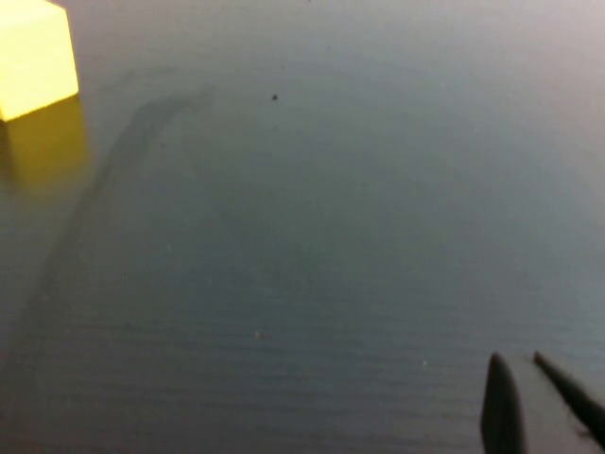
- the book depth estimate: not in this picture
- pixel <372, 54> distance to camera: 27.1 cm
